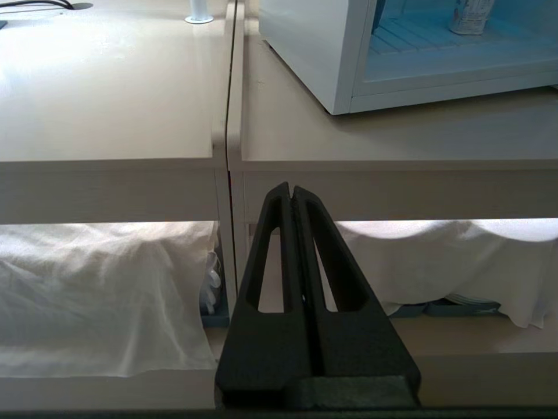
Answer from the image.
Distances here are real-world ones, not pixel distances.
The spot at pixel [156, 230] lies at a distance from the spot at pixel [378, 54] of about 46.4 cm.
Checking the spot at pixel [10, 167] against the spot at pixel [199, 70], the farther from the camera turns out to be the spot at pixel [199, 70].
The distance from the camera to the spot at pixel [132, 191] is 43.4 cm.
